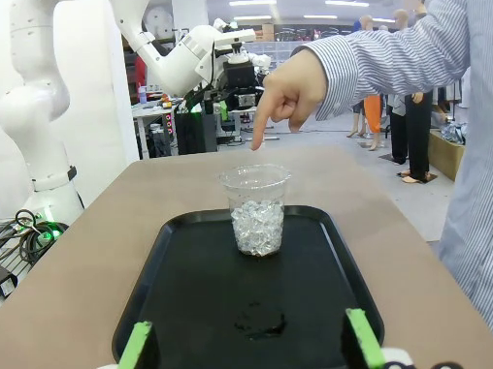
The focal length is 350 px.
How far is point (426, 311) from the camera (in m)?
0.30
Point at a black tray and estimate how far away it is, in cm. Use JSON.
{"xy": [236, 318], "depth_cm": 34.6}
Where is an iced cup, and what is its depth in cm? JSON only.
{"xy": [255, 187], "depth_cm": 40.1}
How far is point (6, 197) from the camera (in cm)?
213.0
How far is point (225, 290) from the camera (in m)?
0.39
